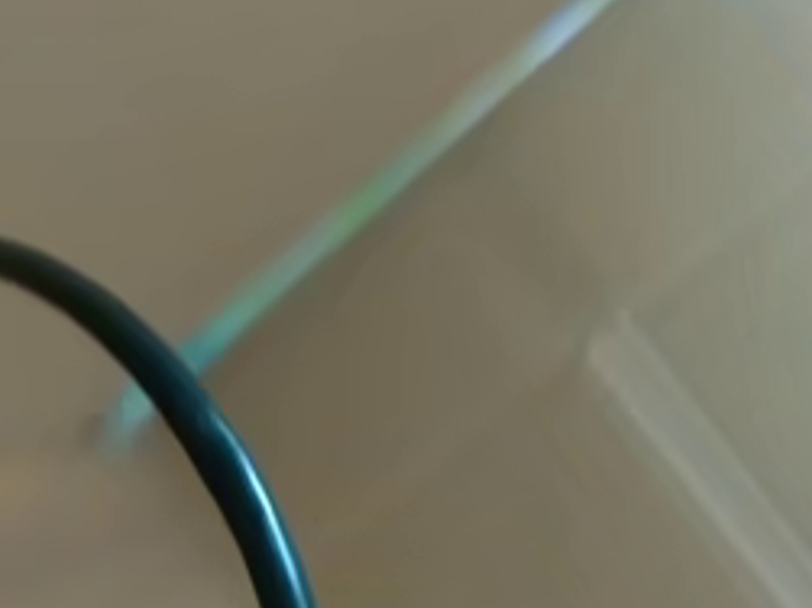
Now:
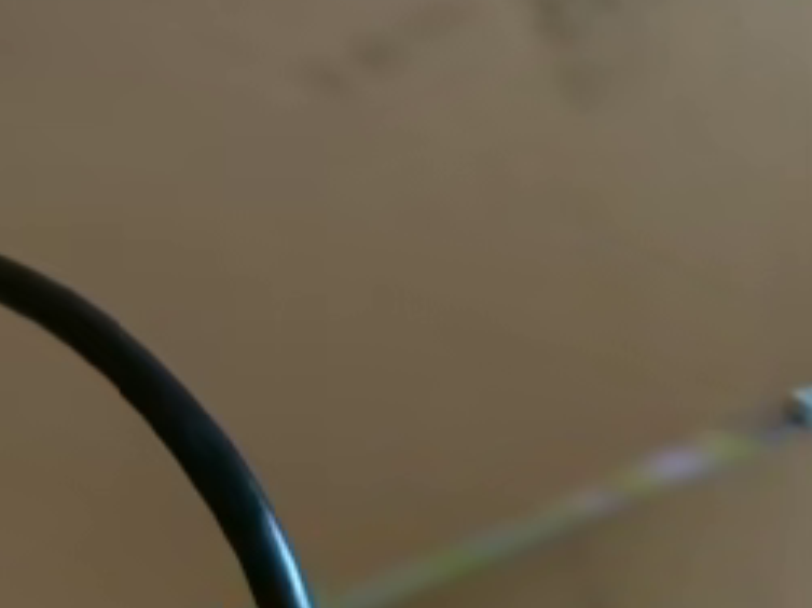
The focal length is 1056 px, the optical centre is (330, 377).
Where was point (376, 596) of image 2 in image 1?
[277, 288]
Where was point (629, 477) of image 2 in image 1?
[501, 69]
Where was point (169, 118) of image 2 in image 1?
out of view
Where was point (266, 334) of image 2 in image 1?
out of view
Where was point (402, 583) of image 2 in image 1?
[299, 265]
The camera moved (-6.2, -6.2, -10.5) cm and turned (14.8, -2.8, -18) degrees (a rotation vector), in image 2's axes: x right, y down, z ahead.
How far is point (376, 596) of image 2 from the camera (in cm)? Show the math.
Match in image 1: (277, 288)
Lens distortion: small
Without the rotation = (277, 288) rotated by (-14.8, 2.8, 18) degrees = (315, 554)
Shift in x = 315 - 376 = -61 px
Pixels from centre = 315 - 330 = -15 px
Depth = (focal length * move right - pixels from centre * move ahead) / shift = (1056 * (-6.2) - (-15) * (-10.5)) / (-61) = (-6547.2 - 157.5) / (-61) = -6704.7 / (-61) = 109.9 cm
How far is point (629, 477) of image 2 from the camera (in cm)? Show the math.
Match in image 1: (501, 69)
Lens distortion: small
Without the rotation = (501, 69) rotated by (-14.8, 2.8, 18) degrees = (590, 418)
Shift in y = 418 - 477 = -59 px
Pixels from centre = 418 - 377 = 41 px
Depth = (focal length * move down - pixels from centre * move ahead) / shift = (1056 * (-6.2) - 41 * (-10.5)) / (-59) = (-6547.2 - (-430.5)) / (-59) = -6116.7 / (-59) = 103.7 cm
